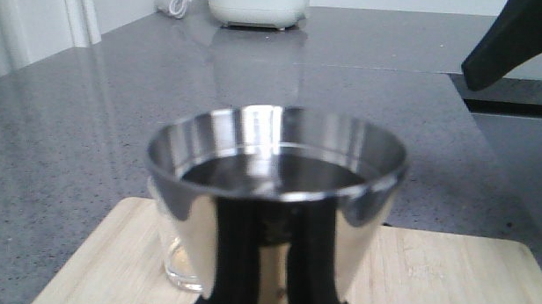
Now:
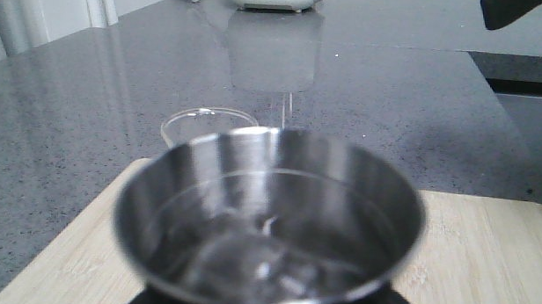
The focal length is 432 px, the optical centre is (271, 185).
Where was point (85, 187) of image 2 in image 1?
[72, 227]
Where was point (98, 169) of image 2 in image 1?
[85, 206]
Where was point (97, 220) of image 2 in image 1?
[86, 266]
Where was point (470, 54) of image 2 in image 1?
[450, 76]
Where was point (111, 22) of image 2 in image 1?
[94, 41]
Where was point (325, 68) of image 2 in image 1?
[310, 92]
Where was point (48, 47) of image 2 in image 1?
[31, 70]
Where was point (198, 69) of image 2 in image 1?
[183, 94]
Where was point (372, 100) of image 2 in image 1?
hidden
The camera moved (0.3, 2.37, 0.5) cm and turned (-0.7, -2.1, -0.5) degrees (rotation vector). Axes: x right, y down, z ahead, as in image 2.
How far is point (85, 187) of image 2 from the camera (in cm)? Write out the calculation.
Same point in image 1: (72, 227)
Lens distortion: small
Without the rotation = (72, 227) rotated by (0.7, 2.1, 0.5) degrees = (91, 219)
Disparity in y = 219 − 187 = 32 px
Pixels from centre = 219 − 185 = 34 px
Depth = (focal length × move down − pixels from centre × move ahead) ÷ disparity = (432 × 2.37 − 34 × 0.5) ÷ 32 = (1023.84 − 17) ÷ 32 = 1006.84 ÷ 32 = 31.5 cm
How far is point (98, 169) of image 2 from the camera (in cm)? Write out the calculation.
Same point in image 1: (85, 206)
Lens distortion: small
Without the rotation = (85, 206) rotated by (0.7, 2.1, 0.5) degrees = (103, 199)
Disparity in y = 199 − 169 = 30 px
Pixels from centre = 199 − 185 = 14 px
Depth = (focal length × move down − pixels from centre × move ahead) ÷ disparity = (432 × 2.37 − 14 × 0.5) ÷ 30 = (1023.84 − 7) ÷ 30 = 1016.84 ÷ 30 = 33.9 cm
